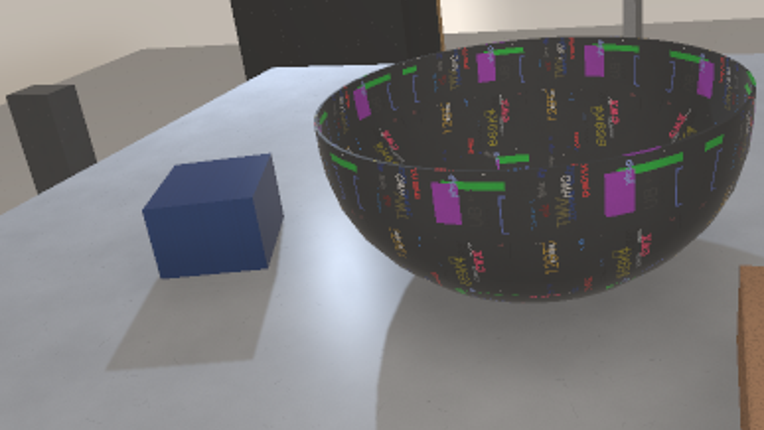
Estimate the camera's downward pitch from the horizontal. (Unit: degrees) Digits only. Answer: 26
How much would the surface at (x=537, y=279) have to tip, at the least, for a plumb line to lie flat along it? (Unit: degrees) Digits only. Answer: 32
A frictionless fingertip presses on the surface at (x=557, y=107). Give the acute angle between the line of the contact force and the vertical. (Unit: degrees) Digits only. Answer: 68
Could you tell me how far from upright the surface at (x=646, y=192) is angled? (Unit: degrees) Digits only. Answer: 5
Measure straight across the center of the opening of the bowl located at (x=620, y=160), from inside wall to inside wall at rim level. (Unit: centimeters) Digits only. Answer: 18.7
